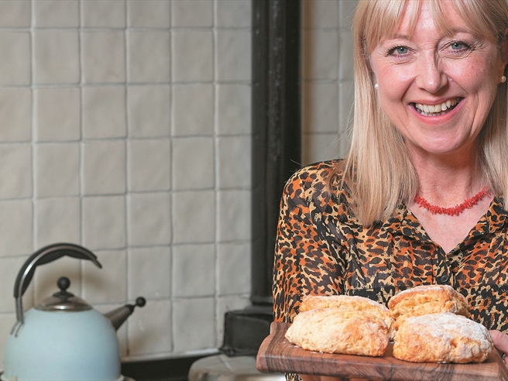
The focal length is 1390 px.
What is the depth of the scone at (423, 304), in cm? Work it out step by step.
Edge pixels: (389, 312), (465, 298)
Actual size ≈ 7.7 cm
Apparent size = √((465 - 389)² + (312 - 298)²) = 77 px
Distance = focal length × actual size / apparent size = 1390 × 7.7 / 77 = 139.0 cm
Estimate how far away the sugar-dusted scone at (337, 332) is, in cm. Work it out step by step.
Edge pixels: (287, 329), (389, 336)
Actual size ≈ 9.6 cm
Apparent size = √((389 - 287)² + (336 - 329)²) = 102 px
Distance = focal length × actual size / apparent size = 1390 × 9.6 / 102 = 130.8 cm
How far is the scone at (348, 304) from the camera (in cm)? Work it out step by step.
Edge pixels: (300, 305), (394, 320)
Actual size ≈ 9.4 cm
Apparent size = √((394 - 300)² + (320 - 305)²) = 95 px
Distance = focal length × actual size / apparent size = 1390 × 9.4 / 95 = 137.5 cm
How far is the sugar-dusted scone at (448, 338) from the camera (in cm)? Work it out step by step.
Edge pixels: (393, 338), (491, 338)
Actual size ≈ 9.2 cm
Apparent size = 491 - 393 = 98 px
Distance = focal length × actual size / apparent size = 1390 × 9.2 / 98 = 130.5 cm
